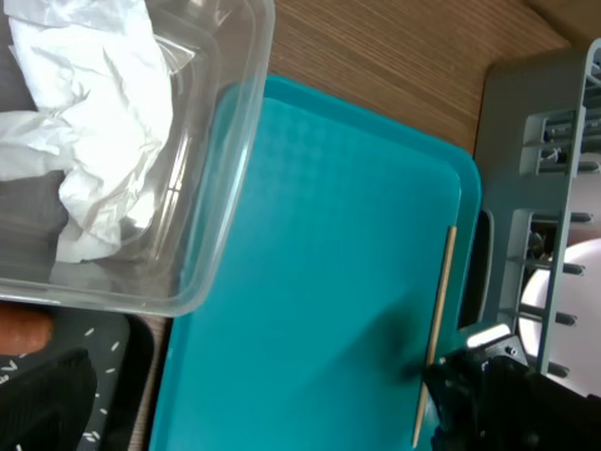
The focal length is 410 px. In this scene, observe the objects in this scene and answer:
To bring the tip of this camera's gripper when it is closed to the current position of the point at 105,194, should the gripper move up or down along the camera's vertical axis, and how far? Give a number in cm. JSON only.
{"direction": "up", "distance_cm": 5.3}

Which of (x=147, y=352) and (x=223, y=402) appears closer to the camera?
(x=147, y=352)

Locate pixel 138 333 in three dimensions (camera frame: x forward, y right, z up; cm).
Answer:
(28.8, -11.7, -7.8)

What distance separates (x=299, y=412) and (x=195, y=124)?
26.3 cm

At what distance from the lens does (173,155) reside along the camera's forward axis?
297 millimetres

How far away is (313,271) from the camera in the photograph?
0.363 m

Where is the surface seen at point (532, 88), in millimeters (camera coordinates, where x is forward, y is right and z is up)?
(417, 236, 139)

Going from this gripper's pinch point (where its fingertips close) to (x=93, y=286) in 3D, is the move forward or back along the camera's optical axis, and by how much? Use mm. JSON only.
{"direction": "forward", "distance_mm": 130}

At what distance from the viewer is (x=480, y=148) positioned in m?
0.455

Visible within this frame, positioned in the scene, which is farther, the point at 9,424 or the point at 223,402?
the point at 223,402

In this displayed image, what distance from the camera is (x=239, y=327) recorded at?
0.332 meters

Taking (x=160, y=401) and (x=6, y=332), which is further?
(x=160, y=401)

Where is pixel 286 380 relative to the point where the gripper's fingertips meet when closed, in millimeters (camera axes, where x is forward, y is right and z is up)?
(261, -9, -102)

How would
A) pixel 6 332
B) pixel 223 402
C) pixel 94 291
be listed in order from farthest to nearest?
pixel 223 402, pixel 6 332, pixel 94 291

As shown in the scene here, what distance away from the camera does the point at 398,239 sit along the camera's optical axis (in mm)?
410

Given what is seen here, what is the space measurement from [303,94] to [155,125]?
130mm

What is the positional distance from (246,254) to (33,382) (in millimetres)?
258

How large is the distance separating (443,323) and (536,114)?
0.767 ft

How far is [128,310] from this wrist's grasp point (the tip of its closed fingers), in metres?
0.126

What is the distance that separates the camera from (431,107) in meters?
0.424

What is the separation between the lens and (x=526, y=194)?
408 millimetres

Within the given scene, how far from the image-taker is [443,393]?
35.8cm

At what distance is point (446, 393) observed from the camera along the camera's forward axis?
354 millimetres

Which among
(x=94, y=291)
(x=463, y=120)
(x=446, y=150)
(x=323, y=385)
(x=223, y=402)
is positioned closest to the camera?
(x=94, y=291)

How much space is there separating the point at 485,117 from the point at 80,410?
0.476 m

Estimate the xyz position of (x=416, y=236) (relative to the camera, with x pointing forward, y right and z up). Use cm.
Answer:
(42.1, 11.8, -1.1)

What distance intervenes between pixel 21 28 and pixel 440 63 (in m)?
0.369
